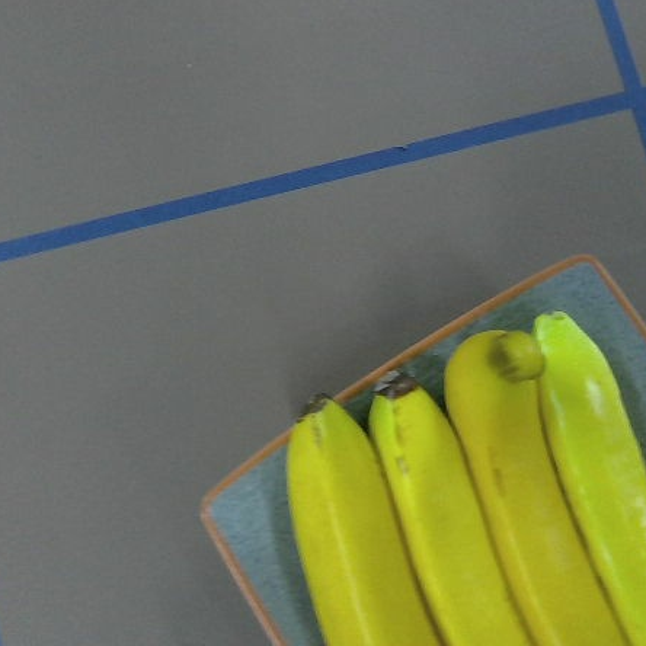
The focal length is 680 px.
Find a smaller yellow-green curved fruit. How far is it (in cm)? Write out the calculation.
Pixel: (367, 598)
Edges: (298, 547), (394, 515)
Size in the image = √((394 − 298)² + (547 − 515)²) = 101 px
True size ≈ 4.2 cm
Distance from the camera = focal length × true size / size in the image = 680 × 4.2 / 101 = 28.3 cm
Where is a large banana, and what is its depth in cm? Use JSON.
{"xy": [592, 443], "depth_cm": 27.6}
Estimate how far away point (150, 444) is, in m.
0.35
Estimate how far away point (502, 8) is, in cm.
38.0
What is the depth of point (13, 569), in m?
0.34
